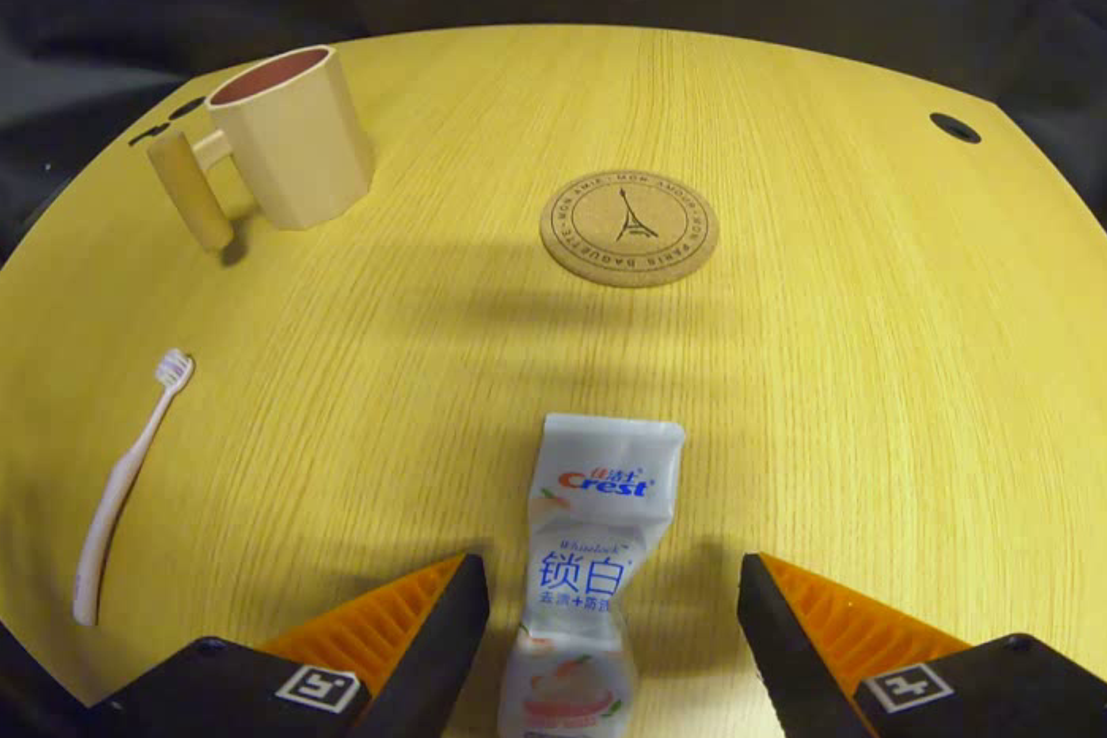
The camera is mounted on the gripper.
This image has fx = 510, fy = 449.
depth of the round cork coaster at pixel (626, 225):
0.260 m
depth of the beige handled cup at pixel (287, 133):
0.203 m
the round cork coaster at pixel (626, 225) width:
0.092 m
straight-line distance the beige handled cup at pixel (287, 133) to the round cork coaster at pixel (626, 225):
0.192 m
